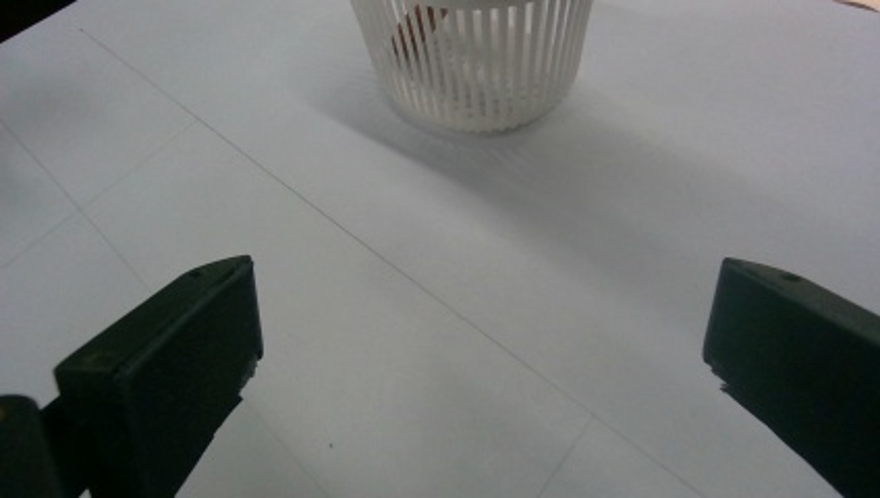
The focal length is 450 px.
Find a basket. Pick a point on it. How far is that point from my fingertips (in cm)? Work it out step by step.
Where the fingertips would meet: at (474, 274), depth ≈ 11.2 cm
Basket: at (478, 71), depth ≈ 22.2 cm
Ahead = object depth - fingertip depth = 22.2 - 11.2 = 11.0 cm
Right of the fingertips ≈ 1.0 cm
Down from the fingertips ≈ -9.4 cm
Straight-line distance = √(ahead² + right² + down²) = √(11.0² + 1.0² + (-9.4)²) = 14.5 cm
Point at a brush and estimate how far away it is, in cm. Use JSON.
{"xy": [416, 32], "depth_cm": 21.2}
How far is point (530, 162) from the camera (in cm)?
25.0
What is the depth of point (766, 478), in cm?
16.2
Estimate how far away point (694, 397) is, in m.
0.179
